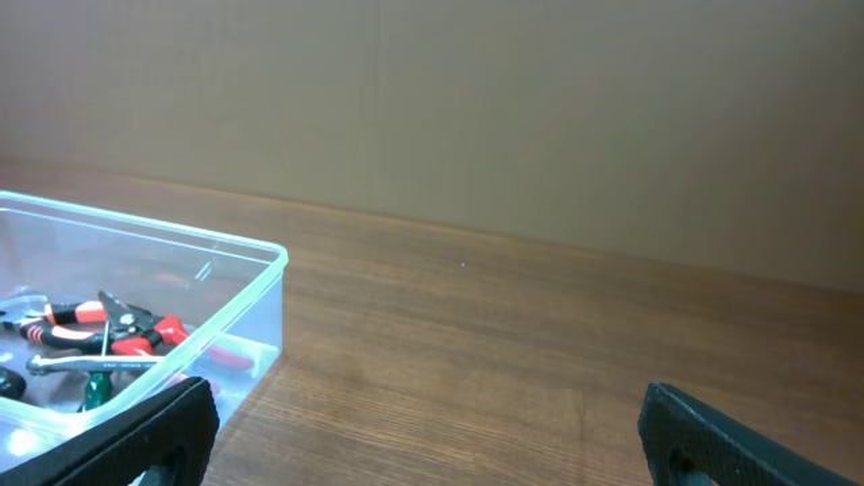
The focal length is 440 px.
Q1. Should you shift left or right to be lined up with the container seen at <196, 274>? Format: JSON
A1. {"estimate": "left"}

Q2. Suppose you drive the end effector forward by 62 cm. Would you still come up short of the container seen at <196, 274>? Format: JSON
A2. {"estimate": false}

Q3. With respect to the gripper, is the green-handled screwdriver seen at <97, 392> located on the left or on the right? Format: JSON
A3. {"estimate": "left"}

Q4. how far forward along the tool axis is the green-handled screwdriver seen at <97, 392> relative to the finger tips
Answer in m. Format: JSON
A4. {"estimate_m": 0.157}

